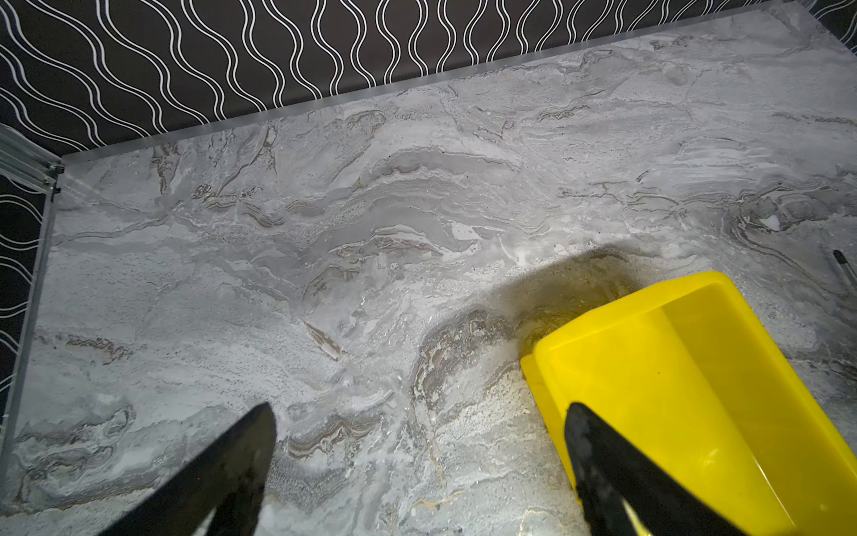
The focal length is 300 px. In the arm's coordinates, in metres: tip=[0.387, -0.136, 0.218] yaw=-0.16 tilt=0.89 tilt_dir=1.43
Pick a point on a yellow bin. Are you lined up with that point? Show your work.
Yellow bin: pixel (671, 360)
Spot straight below the gripper: (425, 408)
Error right in the picture ≈ 0.242 m
Error up in the picture ≈ 0.038 m
Picture right, in the arm's axes = (cos(yaw), sin(yaw)) = (cos(-0.16), sin(-0.16)) = (0.987, -0.159)
Picture up, in the arm's axes = (-sin(yaw), cos(yaw)) = (0.159, 0.987)
Move = error right · picture right + error up · picture up = 0.242 · (0.987, -0.159) + 0.038 · (0.159, 0.987) = (0.245, -0.001) m
Target = tip + move = (0.387, -0.136) + (0.245, -0.001) = (0.632, -0.137) m
Length of the move = √(0.245² + (-0.001)²) = 0.245 m
Lined up (within 0.02 m)? 0.245 ≥ 0.02, so no
